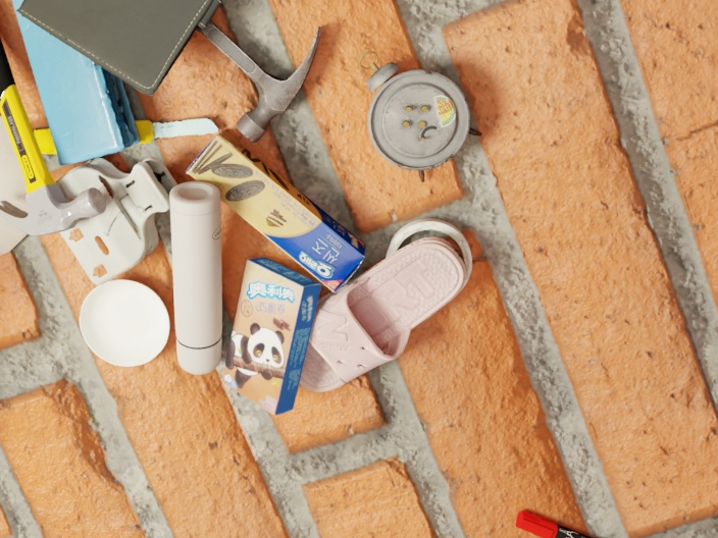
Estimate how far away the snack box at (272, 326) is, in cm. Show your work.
Edge pixels: (287, 268), (256, 403)
Actual size parallel to the image plane ≈ 15.3 cm
Size in the image = √((287 - 256)² + (403 - 268)²) = 139 px
Focal length ≈ 940 px
Distance = focal length · actual size / size in the image = 940 · 15.3 / 139 = 103.5 cm
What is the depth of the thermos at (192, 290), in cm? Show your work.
Edge pixels: (195, 181), (197, 374)
Actual size parallel to the image plane ≈ 20.9 cm
Size in the image = √((197 - 195)² + (374 - 181)²) = 193 px
Distance = focal length · actual size / size in the image = 940 · 20.9 / 193 = 101.8 cm
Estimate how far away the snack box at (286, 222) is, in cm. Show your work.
Edge pixels: (202, 149), (354, 273)
Actual size parallel to the image plane ≈ 21.1 cm
Size in the image = √((354 - 202)² + (273 - 149)²) = 196 px
Distance = focal length · actual size / size in the image = 940 · 21.1 / 196 = 101.2 cm
